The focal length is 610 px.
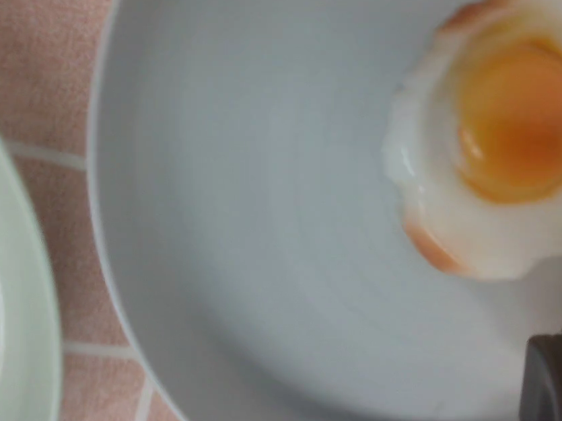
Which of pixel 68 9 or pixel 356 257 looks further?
pixel 356 257

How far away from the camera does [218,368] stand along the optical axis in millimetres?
140

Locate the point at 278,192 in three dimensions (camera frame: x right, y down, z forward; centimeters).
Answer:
(-0.1, -0.4, 13.9)

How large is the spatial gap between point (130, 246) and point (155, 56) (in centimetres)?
3.7

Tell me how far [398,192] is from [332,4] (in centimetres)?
4.4

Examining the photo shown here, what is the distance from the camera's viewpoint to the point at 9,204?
0.118 metres

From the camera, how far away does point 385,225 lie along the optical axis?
14.7 cm

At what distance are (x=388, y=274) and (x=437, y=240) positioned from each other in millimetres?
15

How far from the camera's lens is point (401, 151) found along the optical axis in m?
0.140

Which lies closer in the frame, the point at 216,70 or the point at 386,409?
the point at 216,70

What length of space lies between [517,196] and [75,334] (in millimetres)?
108

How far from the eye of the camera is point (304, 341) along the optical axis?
14.9cm

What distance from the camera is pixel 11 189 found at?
0.381ft

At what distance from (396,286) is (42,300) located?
0.080 metres

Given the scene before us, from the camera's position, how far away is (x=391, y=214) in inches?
5.74

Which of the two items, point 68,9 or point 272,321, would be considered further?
point 272,321

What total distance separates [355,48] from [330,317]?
6.4 centimetres

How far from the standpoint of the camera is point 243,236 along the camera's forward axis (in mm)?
139

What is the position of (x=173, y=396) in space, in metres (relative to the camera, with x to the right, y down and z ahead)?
(-0.022, 0.039, 0.129)

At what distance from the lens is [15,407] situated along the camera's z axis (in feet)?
0.430

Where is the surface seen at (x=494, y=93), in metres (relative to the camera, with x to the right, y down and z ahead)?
(0.049, -0.027, 0.139)
